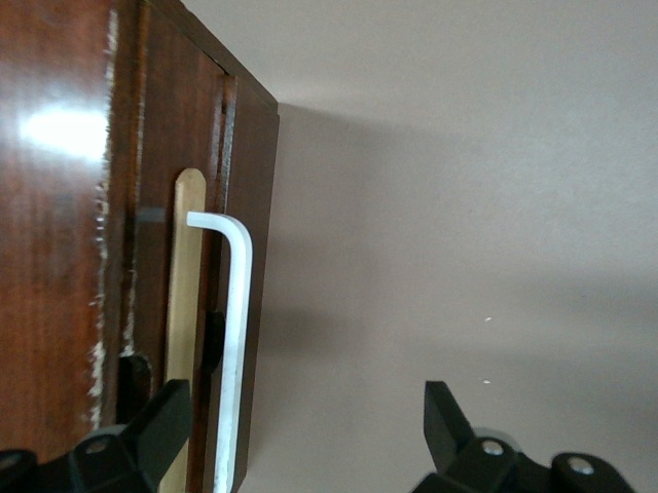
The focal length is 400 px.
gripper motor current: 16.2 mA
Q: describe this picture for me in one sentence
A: a worn, dark brown wooden cabinet with a white handle mounted on a light wood strip stands next to a plain pale wall, with black gripper fingers poking in at the bottom.
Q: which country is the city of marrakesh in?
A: morocco
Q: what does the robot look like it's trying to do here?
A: probably open a cabinet door
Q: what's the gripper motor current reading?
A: 16.2 mA
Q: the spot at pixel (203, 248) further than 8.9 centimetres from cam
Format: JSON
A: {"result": true}
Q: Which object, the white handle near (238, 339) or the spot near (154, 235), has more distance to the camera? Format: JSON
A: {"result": "white handle"}
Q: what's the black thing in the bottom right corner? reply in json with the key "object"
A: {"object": "gripper finger"}
